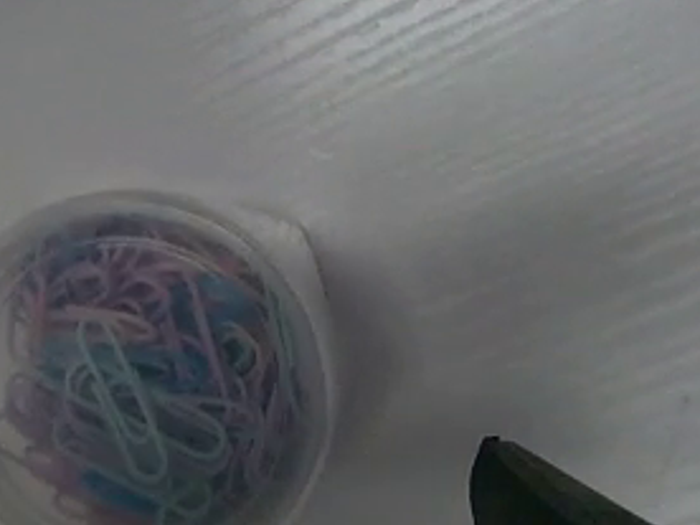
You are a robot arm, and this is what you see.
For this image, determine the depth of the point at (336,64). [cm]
About 18.1cm.

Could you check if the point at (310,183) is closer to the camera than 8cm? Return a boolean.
False

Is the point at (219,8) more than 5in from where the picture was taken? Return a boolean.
True

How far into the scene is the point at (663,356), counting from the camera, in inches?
About 7.2in.

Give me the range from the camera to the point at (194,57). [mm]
About 184mm.

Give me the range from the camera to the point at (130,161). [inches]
About 7.4in.

